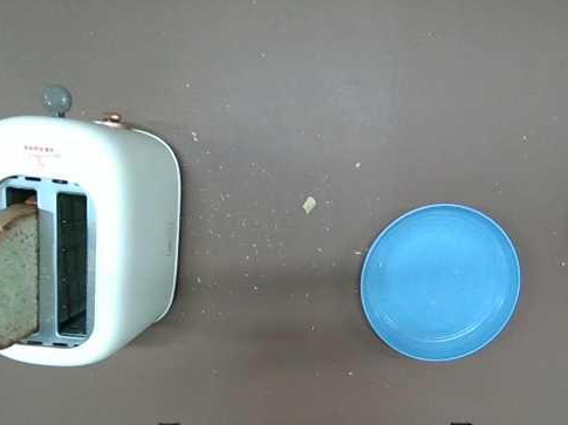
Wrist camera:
Operator: For my lab report, what is the width of the blue plate at [439, 280]?
a) 19.7 cm b) 9.2 cm c) 13.5 cm
Robot: a
Operator: Is the toaster at [103, 177] nearer to the camera than the blue plate at [439, 280], or the other way round?
a) the blue plate b) the toaster
Robot: b
Operator: Please determine how far apart the blue plate at [439, 280] and the toaster at [103, 177] are.
a) 38.8 cm b) 4.2 cm c) 18.6 cm d) 8.9 cm
Robot: a
